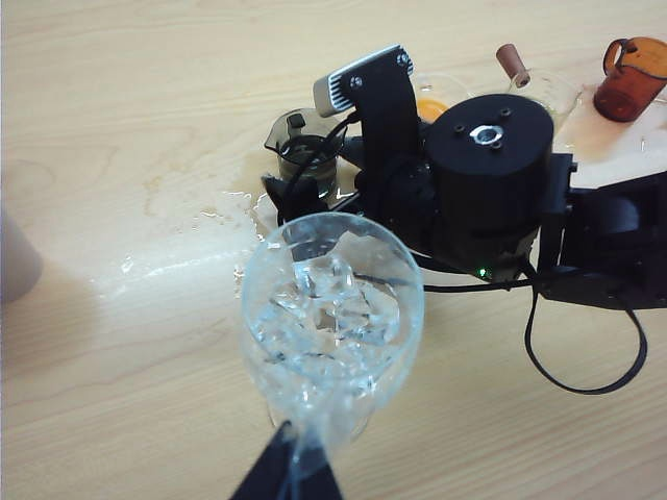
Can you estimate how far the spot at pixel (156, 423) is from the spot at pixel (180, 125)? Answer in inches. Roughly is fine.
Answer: roughly 11 inches
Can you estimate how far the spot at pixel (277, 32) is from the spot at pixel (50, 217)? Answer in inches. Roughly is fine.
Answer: roughly 12 inches
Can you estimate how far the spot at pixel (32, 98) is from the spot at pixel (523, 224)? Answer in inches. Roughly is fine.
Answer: roughly 18 inches
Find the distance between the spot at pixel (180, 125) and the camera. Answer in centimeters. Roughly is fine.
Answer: Roughly 45 centimeters.
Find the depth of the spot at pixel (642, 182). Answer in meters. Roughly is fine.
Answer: The spot at pixel (642, 182) sits about 0.23 meters away.
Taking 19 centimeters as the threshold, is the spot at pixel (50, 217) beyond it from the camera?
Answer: yes
